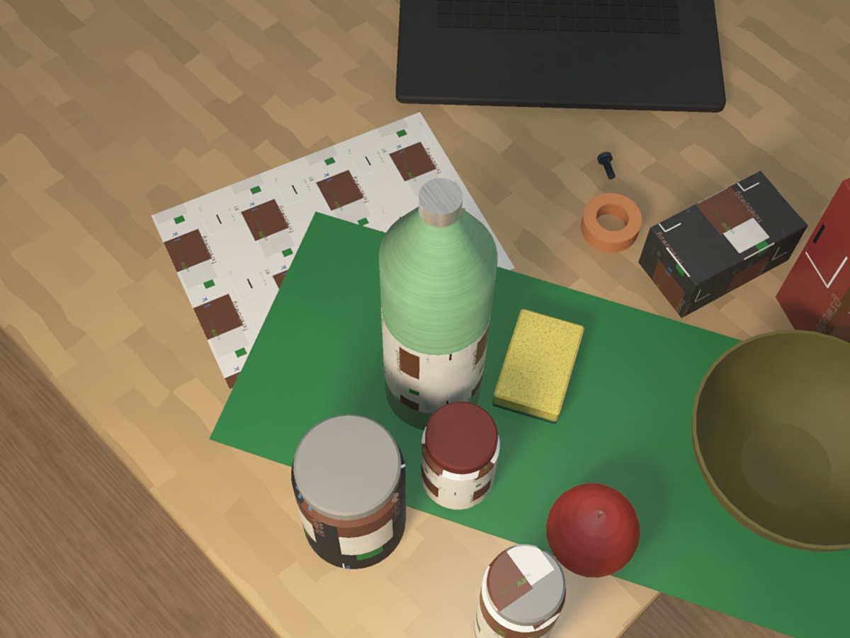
Checking: how far is the box at (721, 243) from my camera right now (centimetres)? Roughly is fine.
105

Checking: how far is the bottle at (435, 304) from my camera right now (centimetres)? Roughly is fine.
83

Checking: how far is pixel (731, 443) from my camera right now (centimetres)? Roughly is fine.
102

Checking: how far is pixel (231, 0) from my camera right now (centimetres)? Roughly is fine.
127

Checking: how far is the jar at (459, 455) from my camera right now (centimetres)? Roughly is fine.
92

